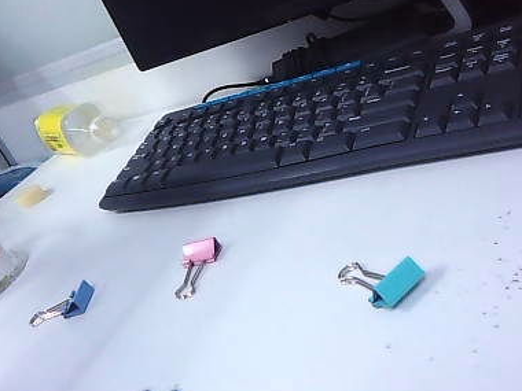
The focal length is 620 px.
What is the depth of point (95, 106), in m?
0.82
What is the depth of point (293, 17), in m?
0.54
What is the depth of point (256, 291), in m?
0.36
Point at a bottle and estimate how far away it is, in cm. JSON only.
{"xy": [70, 128], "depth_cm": 71.7}
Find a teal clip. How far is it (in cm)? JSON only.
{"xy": [394, 286], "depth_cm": 29.7}
